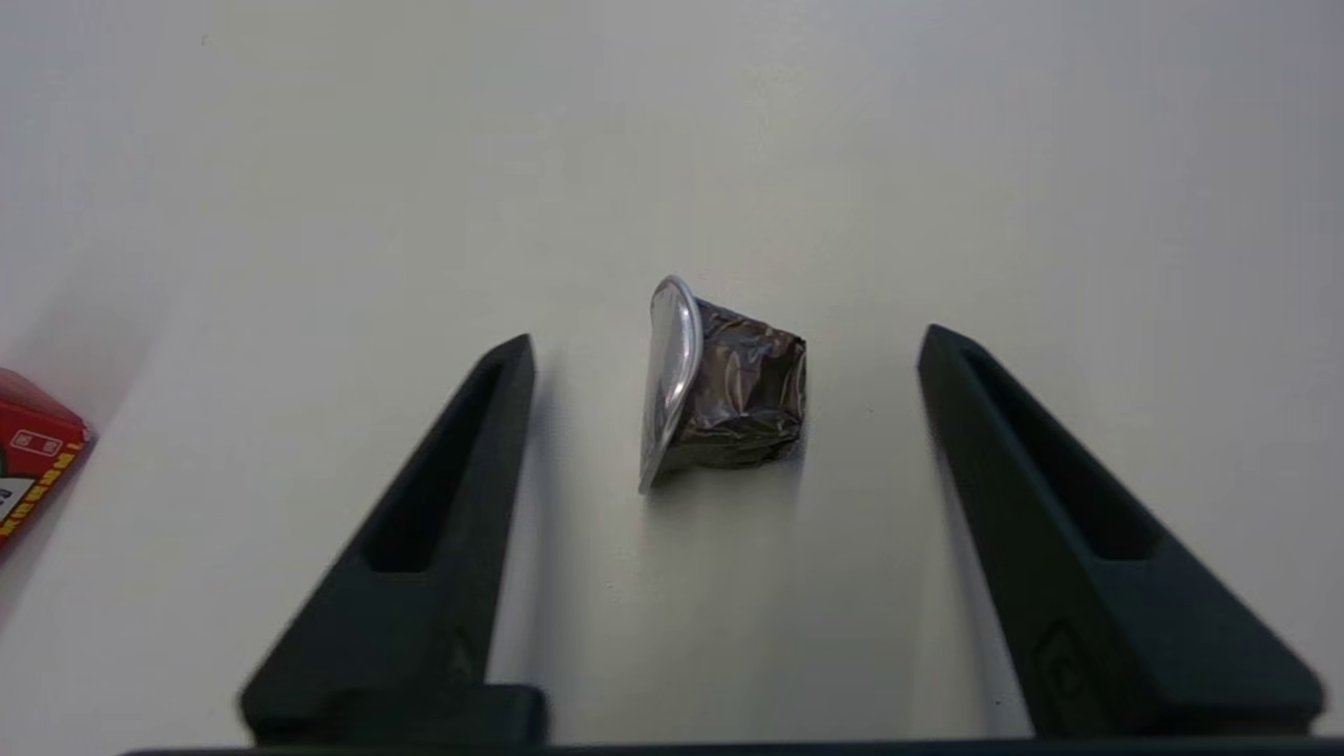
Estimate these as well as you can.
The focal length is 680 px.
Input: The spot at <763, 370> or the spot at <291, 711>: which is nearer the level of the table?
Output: spot at <763, 370>
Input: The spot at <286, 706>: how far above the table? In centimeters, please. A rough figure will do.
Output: 6
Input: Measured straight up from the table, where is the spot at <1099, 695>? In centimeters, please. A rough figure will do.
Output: 4
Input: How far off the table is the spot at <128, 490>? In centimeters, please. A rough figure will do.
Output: 0
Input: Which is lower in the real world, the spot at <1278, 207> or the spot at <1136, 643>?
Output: spot at <1278, 207>
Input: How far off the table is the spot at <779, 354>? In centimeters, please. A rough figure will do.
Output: 2
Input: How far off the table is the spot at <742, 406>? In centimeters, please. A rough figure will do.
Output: 2
